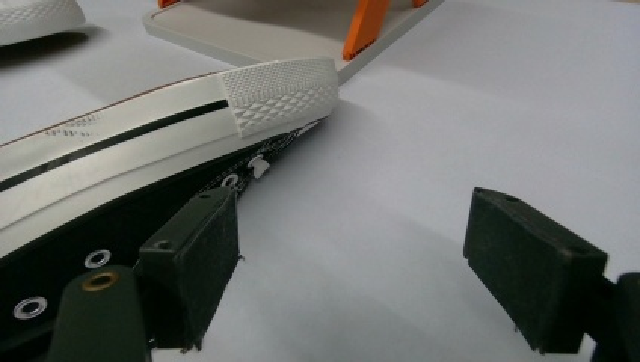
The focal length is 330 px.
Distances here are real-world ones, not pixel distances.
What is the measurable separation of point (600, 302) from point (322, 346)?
0.09 m

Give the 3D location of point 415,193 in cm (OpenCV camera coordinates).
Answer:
(4.8, 0.6, 16.3)

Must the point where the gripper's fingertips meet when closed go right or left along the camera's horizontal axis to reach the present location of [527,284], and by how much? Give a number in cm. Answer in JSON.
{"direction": "right", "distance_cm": 4.0}

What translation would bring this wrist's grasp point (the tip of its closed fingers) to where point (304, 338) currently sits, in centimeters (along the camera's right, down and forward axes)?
(-1.4, 5.0, 1.0)

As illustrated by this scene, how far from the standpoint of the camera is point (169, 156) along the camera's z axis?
4.72 inches

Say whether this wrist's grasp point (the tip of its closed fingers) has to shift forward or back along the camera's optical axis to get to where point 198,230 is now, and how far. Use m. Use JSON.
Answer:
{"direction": "back", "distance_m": 0.042}

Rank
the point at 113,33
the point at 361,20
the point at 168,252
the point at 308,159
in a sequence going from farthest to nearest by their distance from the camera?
the point at 113,33 > the point at 361,20 > the point at 308,159 > the point at 168,252

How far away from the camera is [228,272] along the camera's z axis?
8.9cm

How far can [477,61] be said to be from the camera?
239mm

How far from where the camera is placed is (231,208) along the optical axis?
0.09 metres

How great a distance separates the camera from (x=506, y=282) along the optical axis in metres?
0.08

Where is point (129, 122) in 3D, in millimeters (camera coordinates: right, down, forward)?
(-67, -21, 115)

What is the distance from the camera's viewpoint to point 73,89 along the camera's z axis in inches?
10.39

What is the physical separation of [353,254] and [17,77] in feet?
1.11

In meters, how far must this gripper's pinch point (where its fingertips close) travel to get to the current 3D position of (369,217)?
0.05

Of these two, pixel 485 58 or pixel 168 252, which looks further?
pixel 485 58

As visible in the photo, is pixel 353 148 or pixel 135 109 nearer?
pixel 135 109

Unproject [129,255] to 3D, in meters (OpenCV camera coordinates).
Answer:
(-0.072, 0.028, 0.123)

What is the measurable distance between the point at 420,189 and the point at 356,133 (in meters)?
0.05

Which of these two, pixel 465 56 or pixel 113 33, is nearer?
pixel 465 56

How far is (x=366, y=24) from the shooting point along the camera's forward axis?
225 mm

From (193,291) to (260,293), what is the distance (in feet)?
0.24

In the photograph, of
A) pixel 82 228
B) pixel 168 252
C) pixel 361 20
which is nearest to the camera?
pixel 168 252

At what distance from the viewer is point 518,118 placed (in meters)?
0.19

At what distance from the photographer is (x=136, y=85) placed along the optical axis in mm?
258
